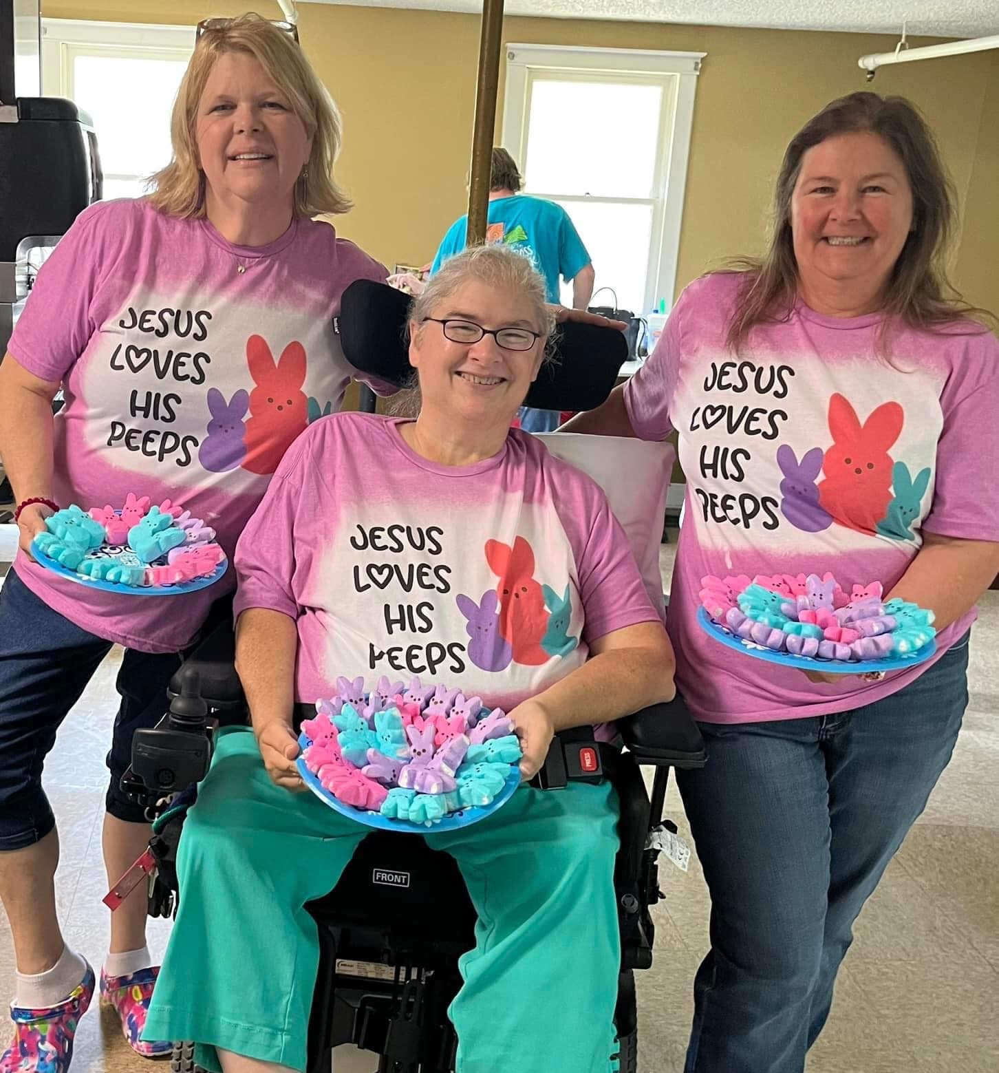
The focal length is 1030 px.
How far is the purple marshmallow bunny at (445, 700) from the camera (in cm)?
125.2
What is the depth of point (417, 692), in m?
1.265
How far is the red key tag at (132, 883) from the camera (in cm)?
143.8
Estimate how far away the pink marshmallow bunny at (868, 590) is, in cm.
129.9
